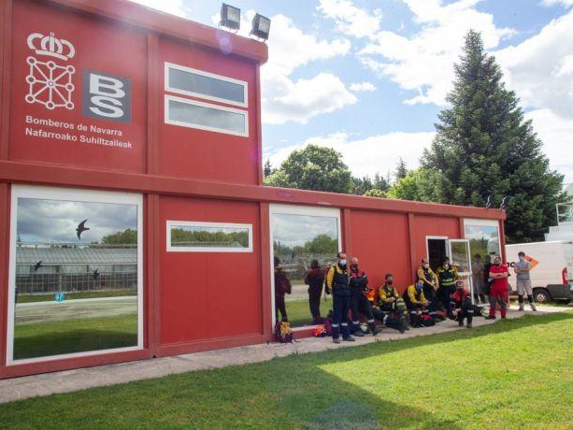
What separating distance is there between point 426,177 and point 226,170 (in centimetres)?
1870

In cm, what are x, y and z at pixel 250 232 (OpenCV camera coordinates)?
(-69, 33, 873)

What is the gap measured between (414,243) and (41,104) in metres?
8.85

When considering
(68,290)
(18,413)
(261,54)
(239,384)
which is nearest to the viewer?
(18,413)

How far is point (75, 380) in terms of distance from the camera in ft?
19.4

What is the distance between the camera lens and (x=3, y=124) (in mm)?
6398

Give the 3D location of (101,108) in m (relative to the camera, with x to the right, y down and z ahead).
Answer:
(-2.97, -1.70, 7.39)

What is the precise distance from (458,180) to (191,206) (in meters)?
18.8

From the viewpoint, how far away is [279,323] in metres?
8.71

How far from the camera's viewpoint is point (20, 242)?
20.8 ft

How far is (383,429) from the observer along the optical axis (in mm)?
4093

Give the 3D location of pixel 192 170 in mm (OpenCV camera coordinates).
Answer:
(-1669, -784, 8176)

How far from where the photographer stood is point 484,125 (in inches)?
933

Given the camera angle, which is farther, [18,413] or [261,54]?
[261,54]

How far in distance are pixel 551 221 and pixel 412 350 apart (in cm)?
1854

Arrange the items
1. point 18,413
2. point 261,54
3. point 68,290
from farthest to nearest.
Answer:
point 261,54 → point 68,290 → point 18,413

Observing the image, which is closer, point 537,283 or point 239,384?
point 239,384

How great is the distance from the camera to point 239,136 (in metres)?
8.91

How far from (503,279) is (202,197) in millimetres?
7743

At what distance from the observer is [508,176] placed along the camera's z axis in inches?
892

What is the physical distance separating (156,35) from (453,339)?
7.60 metres

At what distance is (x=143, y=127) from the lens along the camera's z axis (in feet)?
25.5
